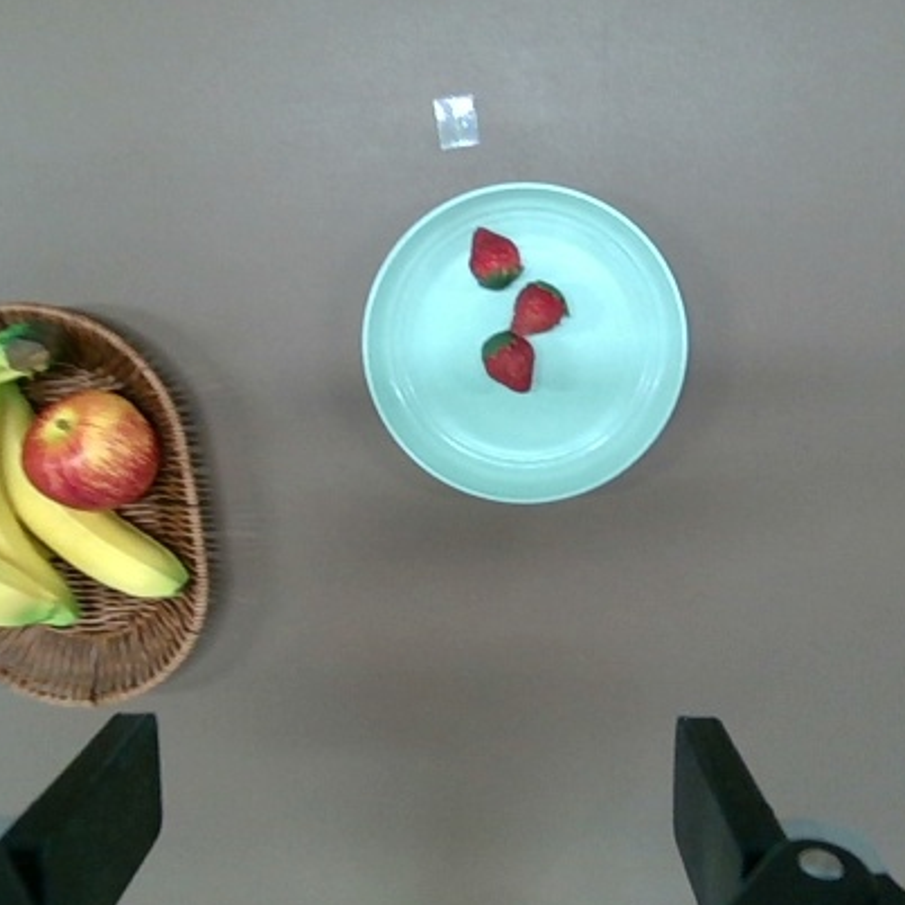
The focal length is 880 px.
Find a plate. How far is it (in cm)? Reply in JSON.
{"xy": [611, 368], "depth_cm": 54.9}
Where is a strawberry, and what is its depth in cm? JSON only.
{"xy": [496, 262], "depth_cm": 52.2}
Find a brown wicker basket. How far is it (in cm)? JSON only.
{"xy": [124, 644], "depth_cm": 61.0}
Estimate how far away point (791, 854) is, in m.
0.11
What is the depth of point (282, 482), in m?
0.59
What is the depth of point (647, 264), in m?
0.52
